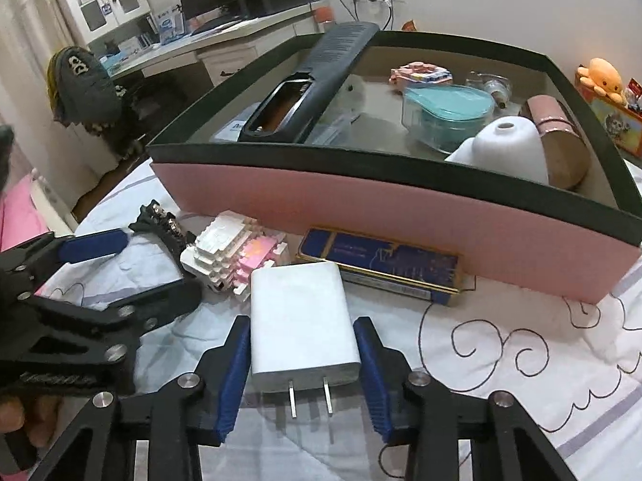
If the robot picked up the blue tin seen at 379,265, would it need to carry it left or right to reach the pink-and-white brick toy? left
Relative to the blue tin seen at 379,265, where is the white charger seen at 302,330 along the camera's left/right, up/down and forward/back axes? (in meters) left: 0.035 m, down: 0.023 m, back: 0.024 m
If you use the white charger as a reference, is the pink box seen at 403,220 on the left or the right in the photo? right
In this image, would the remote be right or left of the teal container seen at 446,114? left
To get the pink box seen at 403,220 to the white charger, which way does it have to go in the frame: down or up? down
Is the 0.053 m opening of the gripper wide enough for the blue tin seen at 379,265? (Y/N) Y
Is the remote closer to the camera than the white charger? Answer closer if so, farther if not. farther
